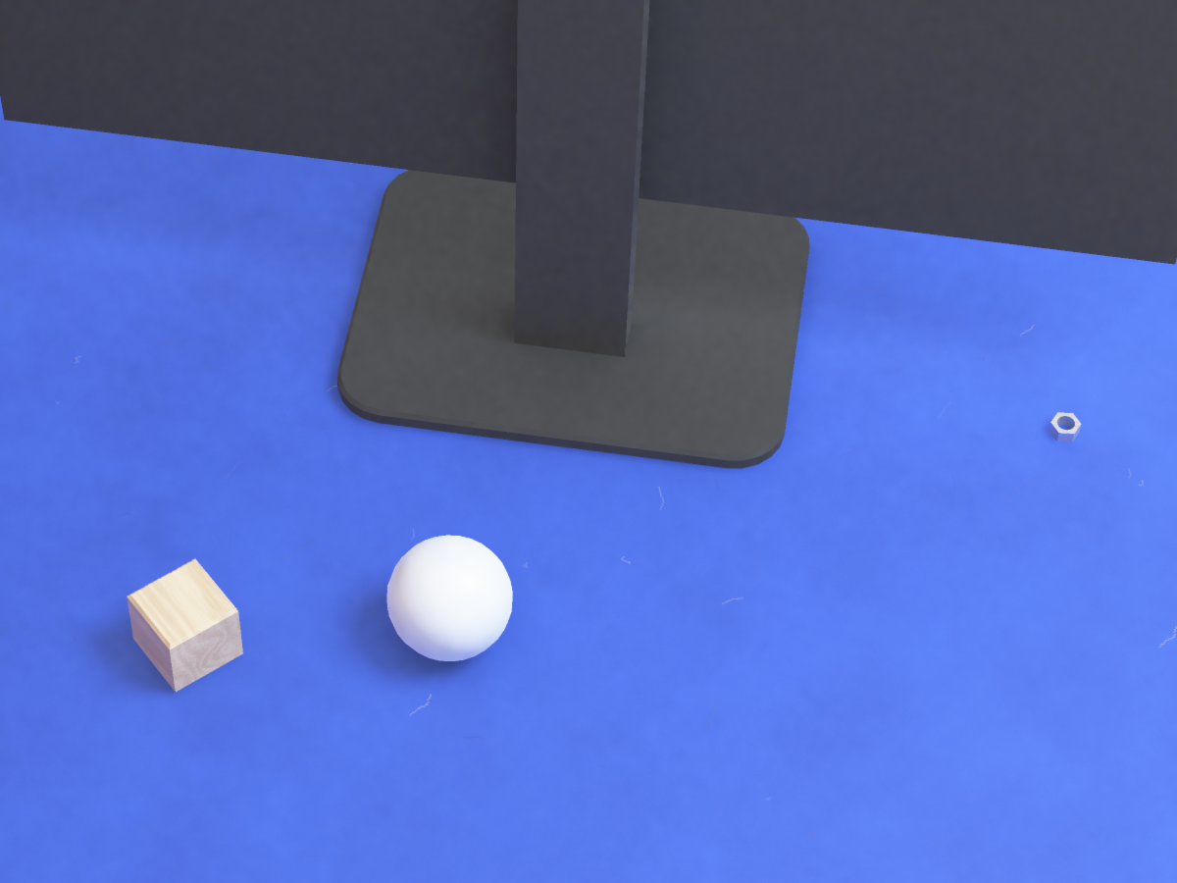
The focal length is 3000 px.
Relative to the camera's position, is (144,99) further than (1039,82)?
Yes

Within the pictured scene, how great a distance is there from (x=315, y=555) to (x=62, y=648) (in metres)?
0.12

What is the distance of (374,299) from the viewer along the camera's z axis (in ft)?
4.89

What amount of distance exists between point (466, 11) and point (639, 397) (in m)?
0.22

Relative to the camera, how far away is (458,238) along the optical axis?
1519 mm

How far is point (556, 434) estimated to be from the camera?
4.730 ft

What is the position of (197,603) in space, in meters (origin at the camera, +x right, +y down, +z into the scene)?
(-0.175, 0.073, 1.341)

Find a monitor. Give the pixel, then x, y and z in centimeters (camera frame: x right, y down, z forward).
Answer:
(619, 130), at (1.4, -14.0, 135.2)

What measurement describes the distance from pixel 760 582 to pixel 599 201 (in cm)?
19.2

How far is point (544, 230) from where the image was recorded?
141.0 centimetres

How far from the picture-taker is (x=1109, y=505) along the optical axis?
1435 mm

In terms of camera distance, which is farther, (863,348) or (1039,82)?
(863,348)

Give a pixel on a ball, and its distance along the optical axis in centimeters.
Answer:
(449,597), 132.7 centimeters

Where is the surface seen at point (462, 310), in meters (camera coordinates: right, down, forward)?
(-0.063, -0.065, 1.489)

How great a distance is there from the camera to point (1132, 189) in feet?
4.50

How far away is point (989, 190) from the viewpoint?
1385 mm

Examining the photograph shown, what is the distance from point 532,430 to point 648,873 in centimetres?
24.5

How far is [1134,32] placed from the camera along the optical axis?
1.30 metres
